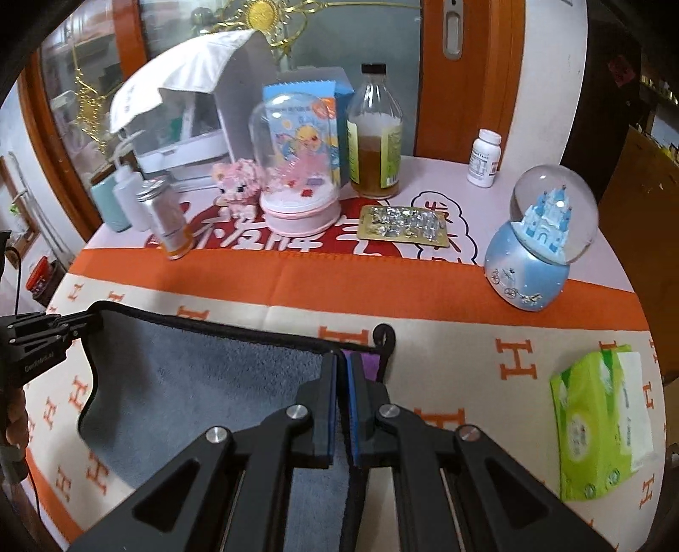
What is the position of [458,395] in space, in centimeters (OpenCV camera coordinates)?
(10.2, 9.0, 19.6)

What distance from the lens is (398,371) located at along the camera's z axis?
21.5cm

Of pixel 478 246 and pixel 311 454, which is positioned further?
pixel 478 246

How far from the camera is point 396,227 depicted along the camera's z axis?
322mm

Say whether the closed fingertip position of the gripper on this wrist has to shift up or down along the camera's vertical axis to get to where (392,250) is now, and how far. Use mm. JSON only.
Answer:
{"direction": "up", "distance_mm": 85}

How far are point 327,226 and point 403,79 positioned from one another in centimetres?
36.5

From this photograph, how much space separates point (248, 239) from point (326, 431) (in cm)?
30.5

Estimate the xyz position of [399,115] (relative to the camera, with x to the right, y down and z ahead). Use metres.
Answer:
(0.074, -0.225, 0.270)

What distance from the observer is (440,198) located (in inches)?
14.48

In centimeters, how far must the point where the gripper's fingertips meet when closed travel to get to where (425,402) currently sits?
11.2

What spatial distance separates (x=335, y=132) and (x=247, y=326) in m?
0.277

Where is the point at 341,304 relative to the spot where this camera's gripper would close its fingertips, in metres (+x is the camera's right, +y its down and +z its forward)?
(0.000, -0.024, 0.131)

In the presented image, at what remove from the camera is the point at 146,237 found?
1.190ft

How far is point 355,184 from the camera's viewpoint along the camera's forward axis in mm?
359

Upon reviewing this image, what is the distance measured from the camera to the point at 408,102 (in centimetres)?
41.1

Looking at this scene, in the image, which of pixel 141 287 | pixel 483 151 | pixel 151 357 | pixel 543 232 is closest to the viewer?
pixel 543 232

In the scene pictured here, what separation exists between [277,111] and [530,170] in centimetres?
26.1

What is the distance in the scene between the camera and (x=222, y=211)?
0.351 meters

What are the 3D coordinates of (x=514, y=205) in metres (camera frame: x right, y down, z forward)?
(0.170, -0.085, 0.203)

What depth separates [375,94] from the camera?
0.250m

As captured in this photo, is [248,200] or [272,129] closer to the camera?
[272,129]

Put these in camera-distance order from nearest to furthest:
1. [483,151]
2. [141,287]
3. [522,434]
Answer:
[522,434], [141,287], [483,151]

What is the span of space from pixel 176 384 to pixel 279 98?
11.97 inches

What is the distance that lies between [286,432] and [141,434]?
0.704ft

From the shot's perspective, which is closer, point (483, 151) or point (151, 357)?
point (151, 357)

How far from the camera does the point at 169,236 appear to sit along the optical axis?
0.288 m

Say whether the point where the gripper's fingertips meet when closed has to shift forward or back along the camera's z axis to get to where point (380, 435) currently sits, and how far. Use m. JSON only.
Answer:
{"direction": "back", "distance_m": 0.057}
